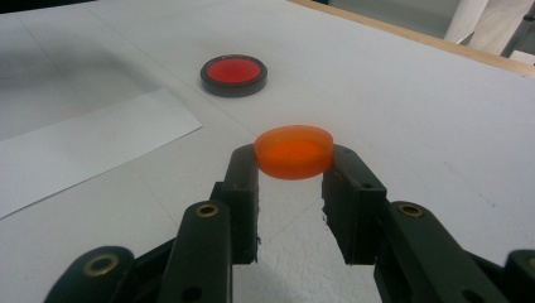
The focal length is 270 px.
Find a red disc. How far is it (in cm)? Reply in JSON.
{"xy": [234, 75], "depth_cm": 27.5}
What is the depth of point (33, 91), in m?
0.270
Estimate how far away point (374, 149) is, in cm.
21.7
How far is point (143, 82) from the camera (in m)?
0.286
